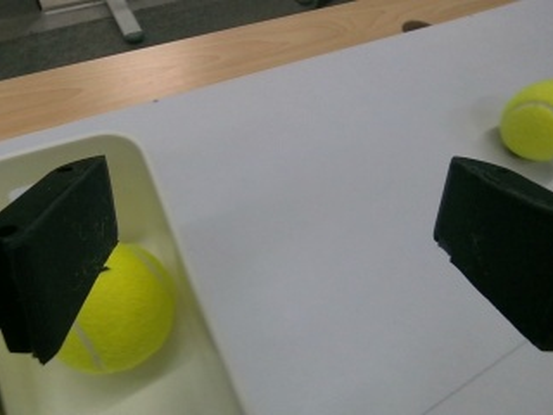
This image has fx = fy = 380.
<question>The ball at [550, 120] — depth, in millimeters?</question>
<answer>About 306 mm.</answer>
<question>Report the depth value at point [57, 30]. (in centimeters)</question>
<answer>The camera is 139.3 cm from point [57, 30].</answer>
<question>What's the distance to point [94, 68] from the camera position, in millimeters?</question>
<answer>365 mm.</answer>
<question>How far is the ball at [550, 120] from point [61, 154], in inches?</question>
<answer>They're about 13.7 in apart.</answer>
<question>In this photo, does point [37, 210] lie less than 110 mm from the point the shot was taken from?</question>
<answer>Yes</answer>
